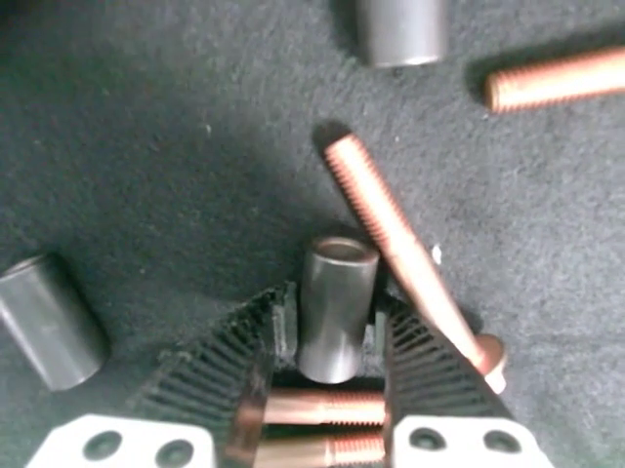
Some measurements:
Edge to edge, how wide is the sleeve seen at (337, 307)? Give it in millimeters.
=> 20
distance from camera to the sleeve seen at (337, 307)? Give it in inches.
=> 4.8
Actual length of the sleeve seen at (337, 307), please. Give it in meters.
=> 0.043
